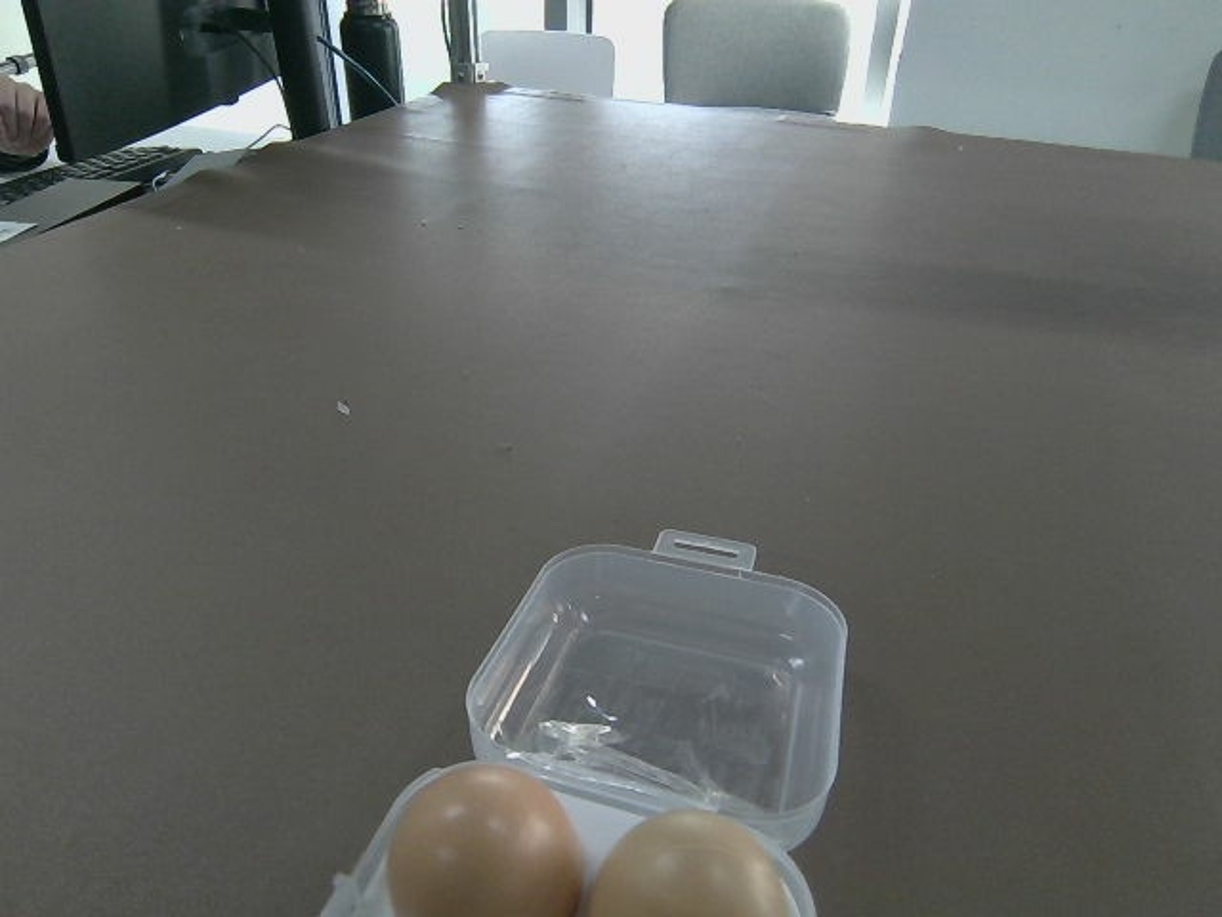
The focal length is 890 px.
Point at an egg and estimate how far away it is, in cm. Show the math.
Position in the image: (485, 845)
Endpoints: (392, 839), (577, 839)
Apparent size = 577 − 392 = 185 px
Physical size ≈ 3.9 cm
Distance = focal length × physical size ÷ apparent size = 890 × 3.9 ÷ 185 = 18.8 cm
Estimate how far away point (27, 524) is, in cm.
35.6
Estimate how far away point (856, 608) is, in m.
0.326
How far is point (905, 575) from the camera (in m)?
0.343
